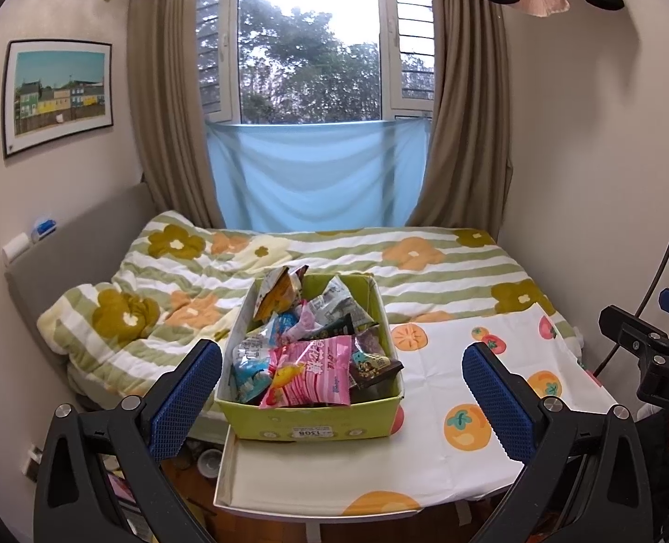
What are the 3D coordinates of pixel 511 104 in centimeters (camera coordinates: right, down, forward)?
(97.3, -92.1, 115.1)

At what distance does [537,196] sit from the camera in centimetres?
109.9

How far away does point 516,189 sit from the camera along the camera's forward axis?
50.19 inches

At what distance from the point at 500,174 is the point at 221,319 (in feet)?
5.099

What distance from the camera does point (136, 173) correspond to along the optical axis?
1329 mm

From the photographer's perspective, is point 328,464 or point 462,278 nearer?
point 328,464

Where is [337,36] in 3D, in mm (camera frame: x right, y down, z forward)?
(4, -1361, 1245)

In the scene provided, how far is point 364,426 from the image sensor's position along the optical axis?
361mm

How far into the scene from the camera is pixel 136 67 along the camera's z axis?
102.0 cm

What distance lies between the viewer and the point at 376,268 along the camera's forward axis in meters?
1.195

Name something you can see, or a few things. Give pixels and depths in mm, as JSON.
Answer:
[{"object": "white fruit-print cloth", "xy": [441, 395], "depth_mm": 453}, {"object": "lime-green box", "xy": [311, 424], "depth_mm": 345}, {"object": "striped flower quilt", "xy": [344, 266], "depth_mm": 1230}]

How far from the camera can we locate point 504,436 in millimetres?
71

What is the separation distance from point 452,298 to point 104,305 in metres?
1.258

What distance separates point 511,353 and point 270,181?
1.542 m

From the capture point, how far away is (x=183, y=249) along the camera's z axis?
1.216m

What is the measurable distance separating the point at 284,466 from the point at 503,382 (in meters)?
0.398

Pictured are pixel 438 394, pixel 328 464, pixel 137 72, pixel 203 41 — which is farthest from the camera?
pixel 203 41

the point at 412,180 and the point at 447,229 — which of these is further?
the point at 412,180
